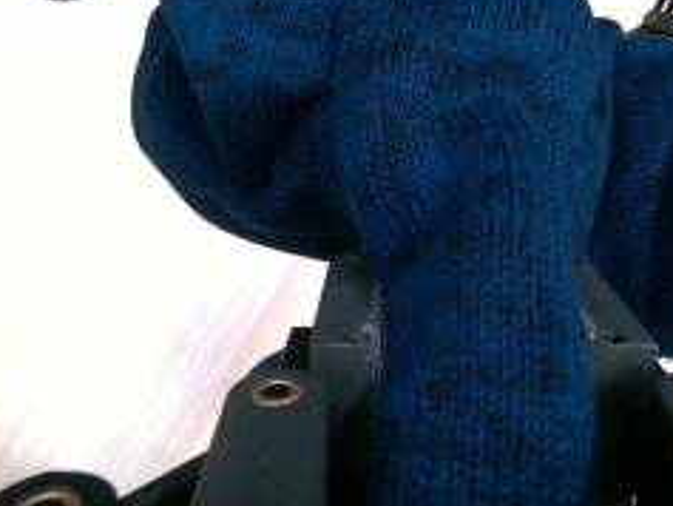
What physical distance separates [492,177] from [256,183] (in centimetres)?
6.2

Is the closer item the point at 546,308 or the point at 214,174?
the point at 546,308

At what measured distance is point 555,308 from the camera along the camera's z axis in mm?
74

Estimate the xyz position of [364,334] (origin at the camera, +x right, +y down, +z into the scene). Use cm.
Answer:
(0.4, 1.1, 8.3)

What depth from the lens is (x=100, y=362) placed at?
341mm

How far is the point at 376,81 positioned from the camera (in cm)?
9.6

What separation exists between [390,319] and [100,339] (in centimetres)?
29.4

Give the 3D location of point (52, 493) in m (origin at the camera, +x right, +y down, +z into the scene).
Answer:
(-0.028, 0.024, 0.064)

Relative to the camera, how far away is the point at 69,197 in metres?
0.371

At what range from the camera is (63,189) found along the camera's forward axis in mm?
373

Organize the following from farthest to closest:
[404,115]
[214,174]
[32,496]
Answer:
[214,174] > [404,115] > [32,496]

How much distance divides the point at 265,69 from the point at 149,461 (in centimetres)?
26.9

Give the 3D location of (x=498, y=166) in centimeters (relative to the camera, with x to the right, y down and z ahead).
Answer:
(2.3, -1.2, 8.6)

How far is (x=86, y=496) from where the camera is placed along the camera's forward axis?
64 mm

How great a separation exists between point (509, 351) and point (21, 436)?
326 millimetres

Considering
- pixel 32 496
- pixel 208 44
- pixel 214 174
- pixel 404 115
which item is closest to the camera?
pixel 32 496

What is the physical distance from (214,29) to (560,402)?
0.288 ft

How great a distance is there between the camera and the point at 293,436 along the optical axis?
6.7 centimetres

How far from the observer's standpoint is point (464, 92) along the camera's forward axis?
0.310ft

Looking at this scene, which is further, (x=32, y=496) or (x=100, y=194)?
(x=100, y=194)

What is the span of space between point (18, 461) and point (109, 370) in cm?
6.0

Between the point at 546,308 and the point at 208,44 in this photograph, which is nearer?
the point at 546,308

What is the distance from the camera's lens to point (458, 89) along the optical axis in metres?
0.095
